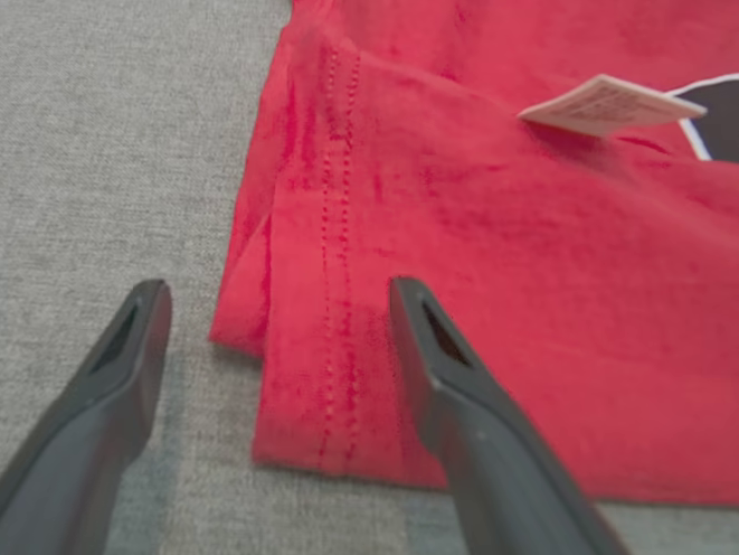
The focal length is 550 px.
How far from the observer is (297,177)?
0.428ft

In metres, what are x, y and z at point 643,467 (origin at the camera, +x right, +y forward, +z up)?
(0.051, 0.112, -0.036)

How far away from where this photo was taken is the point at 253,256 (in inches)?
4.66

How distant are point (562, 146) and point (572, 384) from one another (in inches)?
2.44

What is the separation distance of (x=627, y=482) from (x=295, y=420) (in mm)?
64

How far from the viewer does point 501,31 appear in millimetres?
197

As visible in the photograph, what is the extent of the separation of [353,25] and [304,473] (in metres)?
0.14

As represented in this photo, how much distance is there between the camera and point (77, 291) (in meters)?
0.12

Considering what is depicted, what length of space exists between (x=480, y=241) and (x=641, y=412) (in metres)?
0.05

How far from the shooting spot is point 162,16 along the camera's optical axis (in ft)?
0.63

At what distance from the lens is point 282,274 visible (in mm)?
115

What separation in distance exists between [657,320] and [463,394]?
0.07m

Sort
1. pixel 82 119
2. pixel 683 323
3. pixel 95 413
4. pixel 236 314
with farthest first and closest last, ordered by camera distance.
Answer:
pixel 82 119 → pixel 683 323 → pixel 236 314 → pixel 95 413

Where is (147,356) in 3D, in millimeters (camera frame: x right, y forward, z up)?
(-35, 83, -12)

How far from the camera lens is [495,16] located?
0.20 m

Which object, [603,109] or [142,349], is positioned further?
[603,109]

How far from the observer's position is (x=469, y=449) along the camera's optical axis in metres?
0.07

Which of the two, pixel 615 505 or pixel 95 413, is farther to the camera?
pixel 615 505

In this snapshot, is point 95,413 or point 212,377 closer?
point 95,413

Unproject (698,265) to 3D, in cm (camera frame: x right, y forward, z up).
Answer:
(7.4, 13.4, 0.3)

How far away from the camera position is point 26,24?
182 mm

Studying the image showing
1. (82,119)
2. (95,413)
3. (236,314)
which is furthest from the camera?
(82,119)

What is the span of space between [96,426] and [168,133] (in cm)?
10.7
